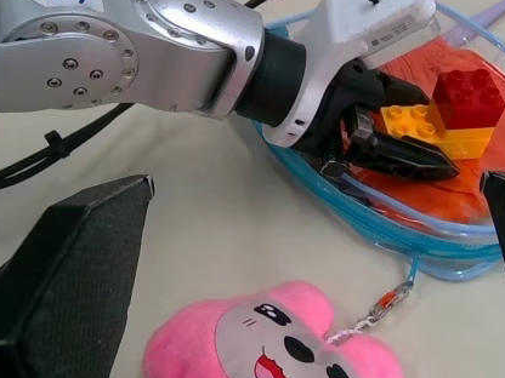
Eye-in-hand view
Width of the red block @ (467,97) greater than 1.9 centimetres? Yes
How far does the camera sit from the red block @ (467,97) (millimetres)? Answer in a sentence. The camera sees the red block @ (467,97) at a depth of 295 millimetres.
